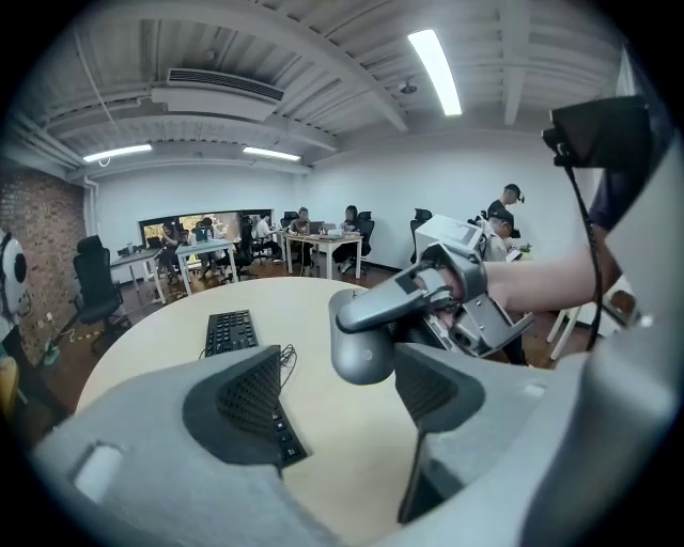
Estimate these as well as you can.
Comparing the spot at (279,125) with the spot at (255,249), the nearer to the camera is the spot at (279,125).
The camera is separated from the spot at (377,230) by 328 centimeters.
Judging by eye, the spot at (278,199) is 441 centimeters from the camera.
The direct distance between the spot at (278,199) and the spot at (255,249) works out to 182 centimeters.
The distance from the camera to the spot at (435,131) comes out to 195 centimeters.
Relative to the camera, the spot at (356,196) sits at a depth of 340 centimeters.
The camera is separated from the spot at (414,280) by 15 centimeters.
